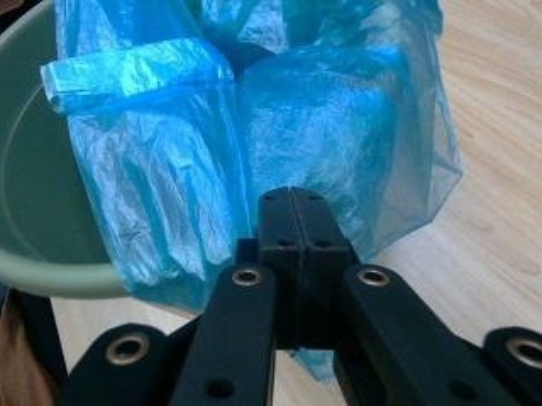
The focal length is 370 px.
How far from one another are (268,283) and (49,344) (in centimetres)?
35.6

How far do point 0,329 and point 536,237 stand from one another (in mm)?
474

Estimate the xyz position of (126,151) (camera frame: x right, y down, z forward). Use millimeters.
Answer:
(-47, -17, 116)

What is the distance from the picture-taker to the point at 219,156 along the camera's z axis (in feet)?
0.39

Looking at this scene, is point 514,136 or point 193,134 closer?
point 193,134

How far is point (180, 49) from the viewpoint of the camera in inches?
5.41

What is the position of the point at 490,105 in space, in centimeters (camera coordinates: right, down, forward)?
(20.8, -9.3, 35.8)

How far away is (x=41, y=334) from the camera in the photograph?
34.0 cm

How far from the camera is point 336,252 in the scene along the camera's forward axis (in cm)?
7.9

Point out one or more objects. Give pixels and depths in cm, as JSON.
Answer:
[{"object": "bin", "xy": [2, 195], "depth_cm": 17.9}]

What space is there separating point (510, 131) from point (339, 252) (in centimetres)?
33.8

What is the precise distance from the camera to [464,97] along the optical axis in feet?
1.21

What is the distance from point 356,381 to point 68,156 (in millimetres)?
222

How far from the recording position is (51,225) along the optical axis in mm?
194

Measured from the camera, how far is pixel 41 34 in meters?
0.21

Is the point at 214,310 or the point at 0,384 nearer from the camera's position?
the point at 214,310

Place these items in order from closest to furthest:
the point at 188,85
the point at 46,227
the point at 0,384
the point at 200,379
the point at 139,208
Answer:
the point at 200,379
the point at 139,208
the point at 188,85
the point at 46,227
the point at 0,384

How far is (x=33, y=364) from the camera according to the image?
1.058 ft
